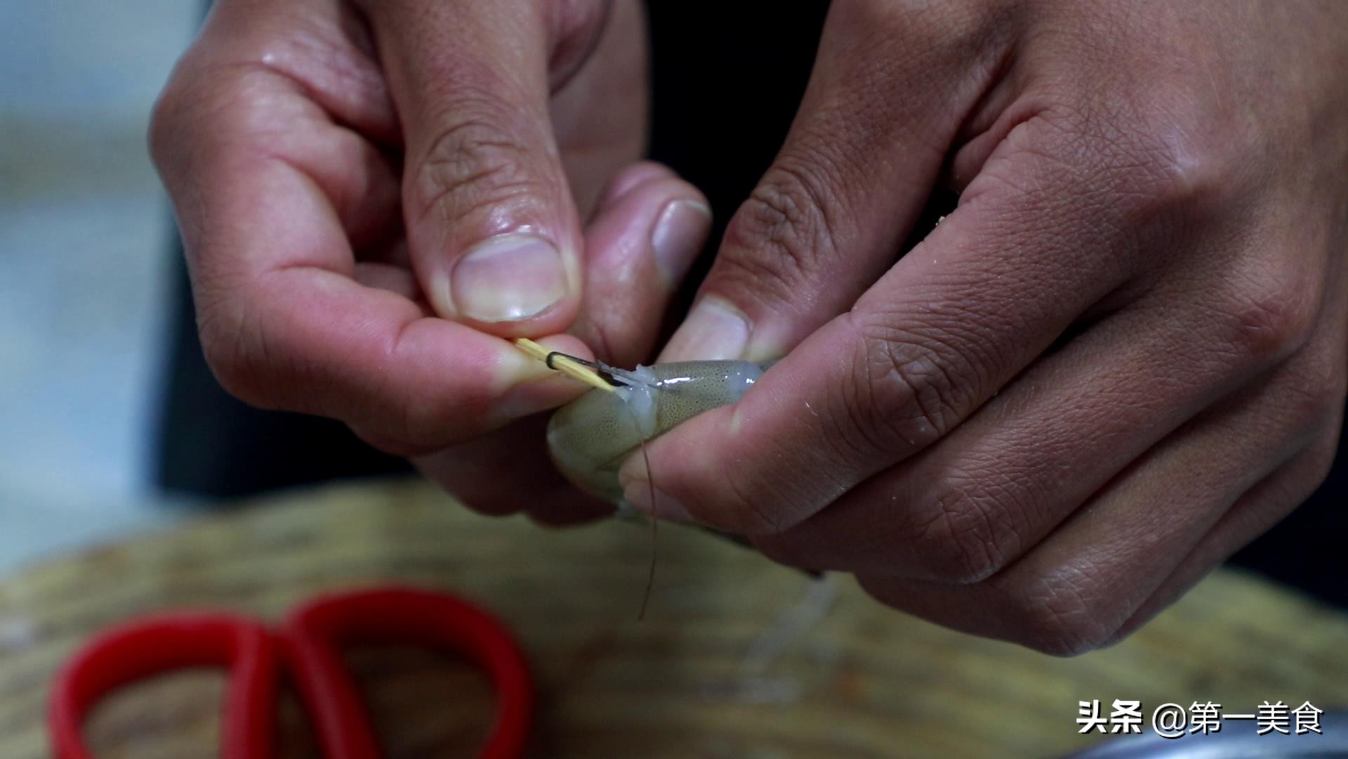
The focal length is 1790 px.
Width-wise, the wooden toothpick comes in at 0.002m.
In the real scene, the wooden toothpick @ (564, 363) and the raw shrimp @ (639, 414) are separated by 0.014m, point to point.
